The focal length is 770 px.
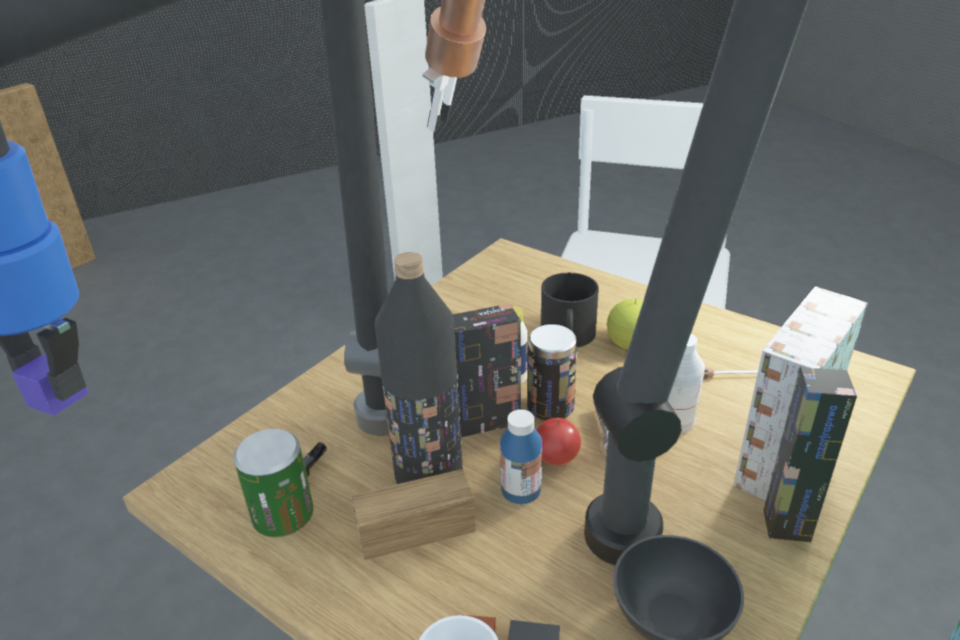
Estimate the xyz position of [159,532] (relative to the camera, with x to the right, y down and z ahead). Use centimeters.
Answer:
(-39.2, 26.0, 93.6)

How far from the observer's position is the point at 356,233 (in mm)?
894

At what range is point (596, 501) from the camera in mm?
882

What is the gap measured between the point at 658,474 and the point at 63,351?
0.685 meters

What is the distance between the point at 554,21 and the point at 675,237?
371.2 centimetres

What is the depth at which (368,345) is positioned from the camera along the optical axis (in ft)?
3.184

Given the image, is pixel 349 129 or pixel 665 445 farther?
pixel 349 129

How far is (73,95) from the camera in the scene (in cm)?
317.3

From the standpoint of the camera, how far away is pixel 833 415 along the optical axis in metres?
0.764

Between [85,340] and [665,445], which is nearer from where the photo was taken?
[665,445]

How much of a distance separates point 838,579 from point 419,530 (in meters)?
1.299

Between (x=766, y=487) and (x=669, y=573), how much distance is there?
0.177 m

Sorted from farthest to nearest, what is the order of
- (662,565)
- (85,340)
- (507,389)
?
1. (85,340)
2. (507,389)
3. (662,565)

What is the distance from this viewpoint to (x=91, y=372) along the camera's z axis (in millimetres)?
2487

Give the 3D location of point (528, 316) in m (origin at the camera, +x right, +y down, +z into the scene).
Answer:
(0.080, -0.006, 1.267)

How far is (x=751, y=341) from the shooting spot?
1.189 metres

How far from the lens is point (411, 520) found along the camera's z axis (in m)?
0.854

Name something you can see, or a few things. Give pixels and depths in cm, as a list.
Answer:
- mug (571, 311): 114.0 cm
- bottle (419, 375): 83.8 cm
